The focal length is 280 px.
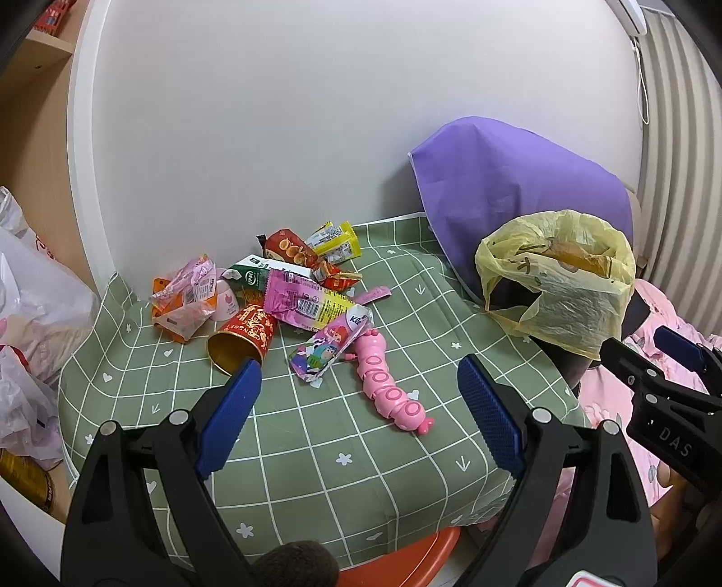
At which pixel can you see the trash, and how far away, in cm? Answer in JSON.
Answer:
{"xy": [271, 289], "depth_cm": 31.2}

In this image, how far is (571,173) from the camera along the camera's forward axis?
0.465 metres

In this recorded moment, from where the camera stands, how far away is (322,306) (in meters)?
0.319

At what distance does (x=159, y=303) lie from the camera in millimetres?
305

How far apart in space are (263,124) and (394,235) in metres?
0.279

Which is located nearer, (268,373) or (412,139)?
(268,373)

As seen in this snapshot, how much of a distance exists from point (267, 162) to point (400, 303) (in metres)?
0.286

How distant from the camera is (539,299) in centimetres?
26.4

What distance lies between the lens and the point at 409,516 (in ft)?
0.539

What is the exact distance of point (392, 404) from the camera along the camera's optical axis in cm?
23.5

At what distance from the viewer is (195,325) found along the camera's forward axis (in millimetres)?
292

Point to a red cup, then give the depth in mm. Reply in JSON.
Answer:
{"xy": [244, 337], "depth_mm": 255}

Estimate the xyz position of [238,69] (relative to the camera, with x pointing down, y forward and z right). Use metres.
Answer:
(-0.323, 0.274, -0.177)

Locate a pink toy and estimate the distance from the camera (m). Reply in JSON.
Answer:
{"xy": [388, 384], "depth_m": 0.253}

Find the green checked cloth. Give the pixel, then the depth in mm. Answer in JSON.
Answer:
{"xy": [316, 452], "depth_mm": 211}

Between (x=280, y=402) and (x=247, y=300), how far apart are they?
16.7 centimetres

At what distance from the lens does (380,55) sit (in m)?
0.331

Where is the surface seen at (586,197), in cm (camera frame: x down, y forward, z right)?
(-23.9, 49.2, 57.0)

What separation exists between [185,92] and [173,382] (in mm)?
394

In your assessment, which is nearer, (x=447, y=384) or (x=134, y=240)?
(x=447, y=384)

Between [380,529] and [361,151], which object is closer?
[380,529]
